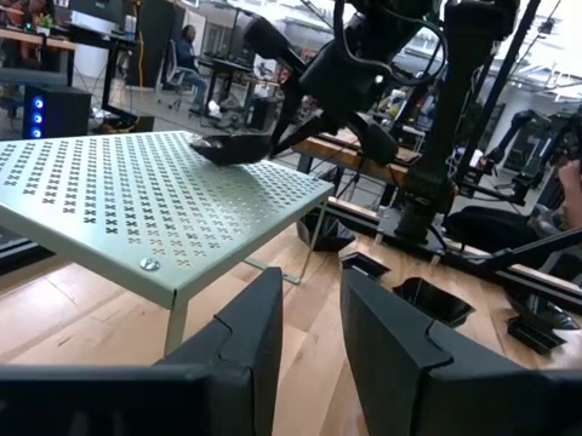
The z-distance from the camera to the spot at (112, 288) is 38.2cm.
The spot at (226, 207) has a depth from the camera of 29.2cm.
The additional distance from the camera to the spot at (554, 69), beyond the spot at (115, 28), is 73.4cm.
From the viewpoint of this photo, the spot at (509, 276) is 70.1cm away.
For the spot at (154, 260) versus the spot at (243, 234), closer to the camera is the spot at (154, 260).
